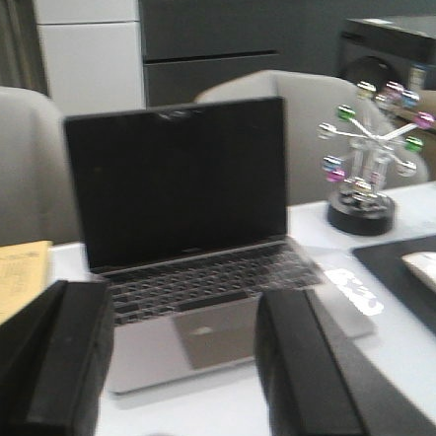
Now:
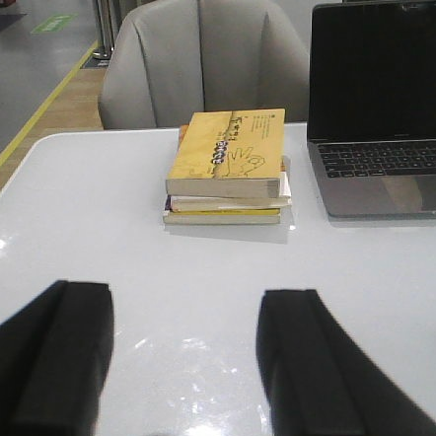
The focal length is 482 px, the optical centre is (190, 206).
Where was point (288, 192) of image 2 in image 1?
hidden
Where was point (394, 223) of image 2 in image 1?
[187, 387]
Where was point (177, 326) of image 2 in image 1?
out of view
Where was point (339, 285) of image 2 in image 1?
out of view
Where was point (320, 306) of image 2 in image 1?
on the gripper
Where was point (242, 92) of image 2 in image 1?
[19, 199]
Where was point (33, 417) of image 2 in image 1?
on the gripper
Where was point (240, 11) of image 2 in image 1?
[2, 109]
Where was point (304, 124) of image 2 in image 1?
[85, 245]
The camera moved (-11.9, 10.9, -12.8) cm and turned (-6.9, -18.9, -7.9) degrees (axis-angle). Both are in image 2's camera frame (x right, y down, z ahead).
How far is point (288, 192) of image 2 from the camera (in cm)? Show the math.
Same point in image 1: hidden, so can't triangulate
Depth ≈ 62.2 cm
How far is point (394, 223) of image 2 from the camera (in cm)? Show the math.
Same point in image 1: (187, 387)
Lens distortion: small
Corrected for the turn = (187, 387) rotated by (6.9, 18.9, 7.9) degrees = (326, 339)
Parallax in y = 339 - 223 = 116 px
Pixels from centre = 339 - 206 = 133 px
Depth = (focal length * move down - pixels from centre * move ahead) / parallax = (482 * 10.9 - 133 * (-12.8)) / 116 = (5253.8 - (-1702.4)) / 116 = 6956.2 / 116 = 60.0 cm
